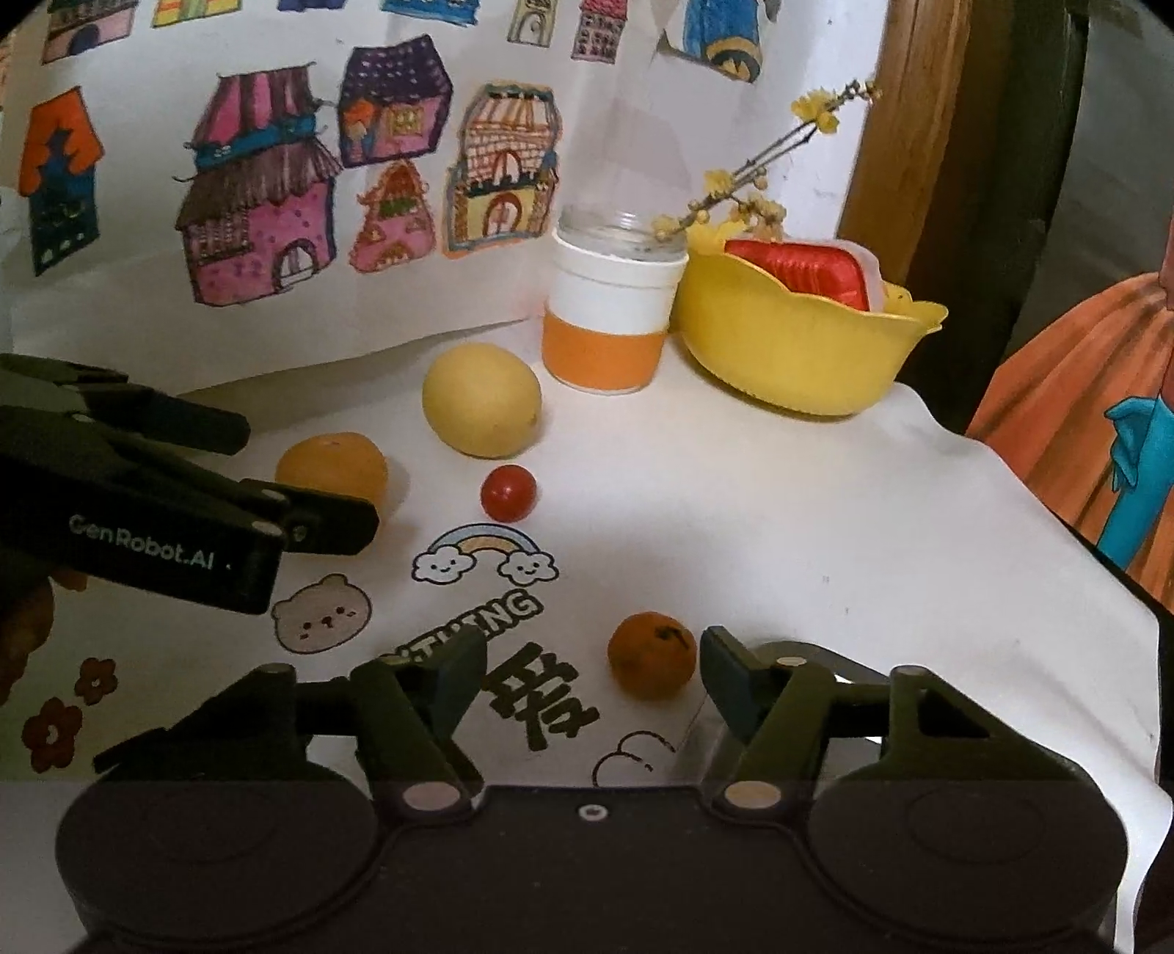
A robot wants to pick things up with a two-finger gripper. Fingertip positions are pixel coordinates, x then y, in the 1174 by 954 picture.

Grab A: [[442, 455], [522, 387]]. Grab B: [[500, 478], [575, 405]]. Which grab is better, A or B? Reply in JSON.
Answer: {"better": "A", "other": "slips"}

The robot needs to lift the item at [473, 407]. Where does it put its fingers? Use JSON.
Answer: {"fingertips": [[398, 418], [553, 402]]}

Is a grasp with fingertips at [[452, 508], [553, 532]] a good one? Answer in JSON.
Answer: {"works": false, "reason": "slips"}

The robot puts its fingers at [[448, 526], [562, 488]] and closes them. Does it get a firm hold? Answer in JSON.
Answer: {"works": true}

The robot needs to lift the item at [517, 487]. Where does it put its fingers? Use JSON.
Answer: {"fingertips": [[453, 506], [560, 503]]}

